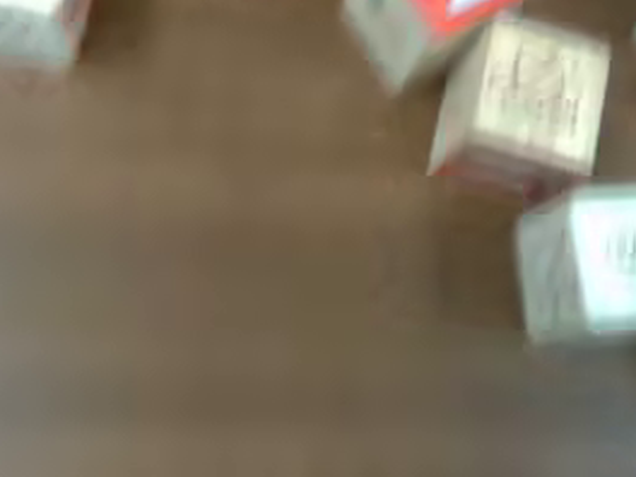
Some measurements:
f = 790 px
### Give me the depth of the surface at <492, 162>. [m] Digits only.
0.19

### Farther one, the surface at <579, 271> or the surface at <210, 6>?
surface at <210, 6>

### In three-dimensional space, how far apart are the surface at <210, 6> and the surface at <136, 78>? [m] Digits only.
0.03

### Depth of the surface at <13, 437> from the viewer? [m] Digits only.
0.17

### Along the viewing direction, how far away is the surface at <550, 442>? [m] Digits only.
0.20

### Depth of the surface at <569, 444> from the viewer? [m] Digits only.
0.20

### Depth estimate for the surface at <136, 78>, please. [m] Digits only.
0.20

### How far is it from the surface at <13, 437> over to the surface at <550, 442>? [m] Digits only.
0.13

